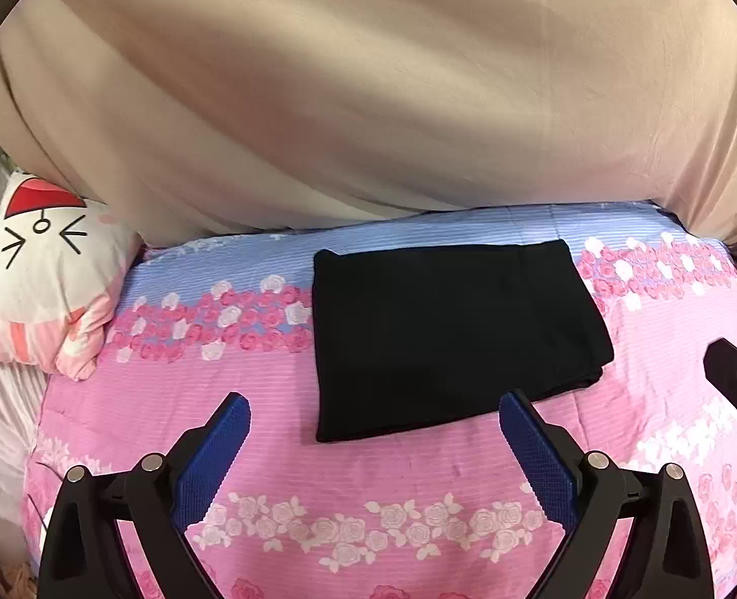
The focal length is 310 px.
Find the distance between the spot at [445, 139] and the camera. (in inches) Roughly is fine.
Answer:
11 inches
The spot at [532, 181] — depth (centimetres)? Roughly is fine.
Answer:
34 centimetres
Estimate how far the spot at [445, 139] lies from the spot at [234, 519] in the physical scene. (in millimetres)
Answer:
439 millimetres
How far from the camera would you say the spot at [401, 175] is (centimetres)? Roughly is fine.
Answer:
35 centimetres
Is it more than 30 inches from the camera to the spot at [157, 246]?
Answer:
Nope
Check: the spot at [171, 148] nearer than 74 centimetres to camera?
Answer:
Yep
